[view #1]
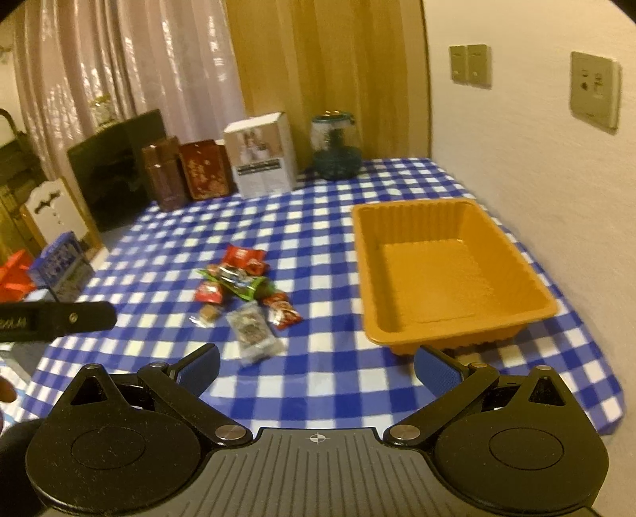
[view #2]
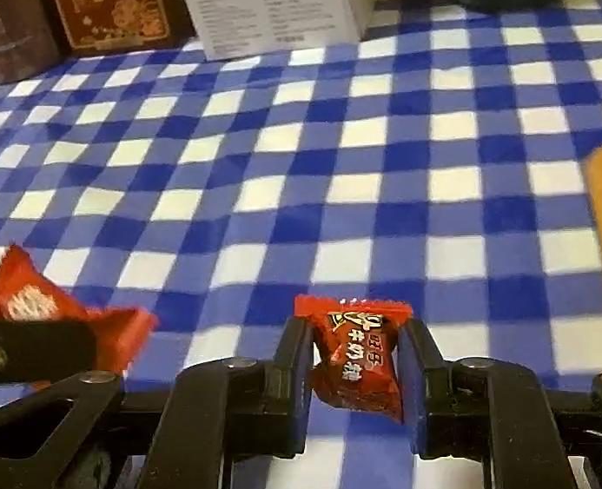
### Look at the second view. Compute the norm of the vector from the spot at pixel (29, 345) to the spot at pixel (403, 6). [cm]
approx 44.8 cm

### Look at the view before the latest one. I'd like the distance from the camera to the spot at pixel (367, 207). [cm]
Maybe 45.3 cm.

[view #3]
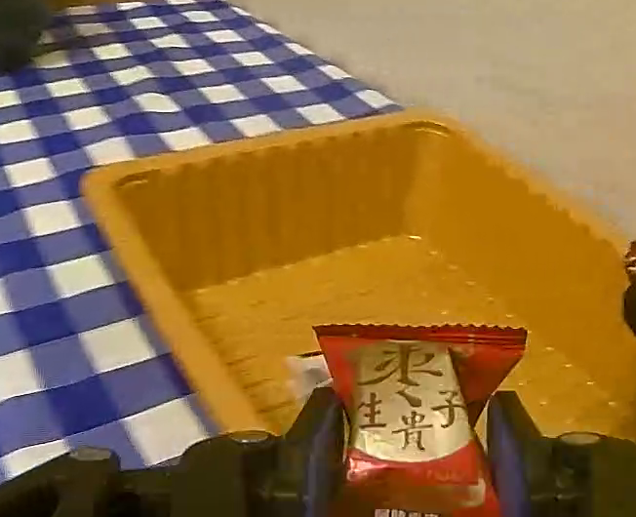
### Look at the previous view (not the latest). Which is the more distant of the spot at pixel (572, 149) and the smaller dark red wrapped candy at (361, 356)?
I'd go with the spot at pixel (572, 149).

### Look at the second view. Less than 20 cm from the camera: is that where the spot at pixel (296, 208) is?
no

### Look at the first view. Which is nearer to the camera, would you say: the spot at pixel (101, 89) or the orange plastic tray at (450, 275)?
Closer: the orange plastic tray at (450, 275)

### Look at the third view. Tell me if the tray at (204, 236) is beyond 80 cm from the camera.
no

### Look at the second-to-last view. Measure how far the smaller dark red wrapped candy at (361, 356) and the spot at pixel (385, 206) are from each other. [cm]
It comes to 20.8 cm.

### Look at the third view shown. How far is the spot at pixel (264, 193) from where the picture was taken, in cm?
36.3 cm or so.

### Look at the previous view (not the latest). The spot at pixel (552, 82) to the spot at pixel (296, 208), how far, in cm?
Around 18.8 cm, point to point.

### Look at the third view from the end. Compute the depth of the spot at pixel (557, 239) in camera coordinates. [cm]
33.1 cm.

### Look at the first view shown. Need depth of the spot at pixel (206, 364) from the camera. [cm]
Approximately 10.4 cm.

